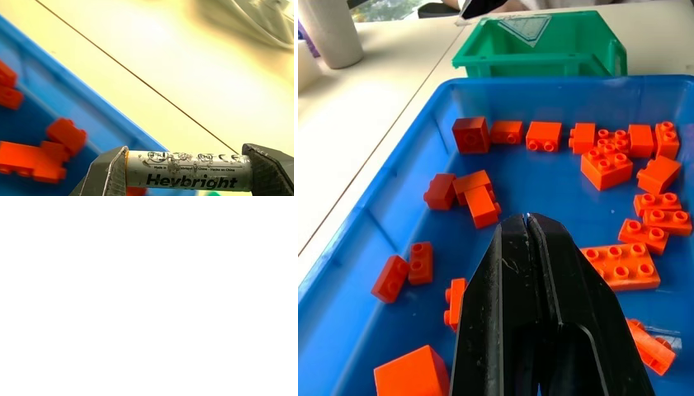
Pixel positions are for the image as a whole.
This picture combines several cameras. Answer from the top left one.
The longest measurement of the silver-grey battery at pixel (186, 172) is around 5 centimetres.
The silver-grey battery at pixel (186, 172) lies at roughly 9 centimetres from the camera.
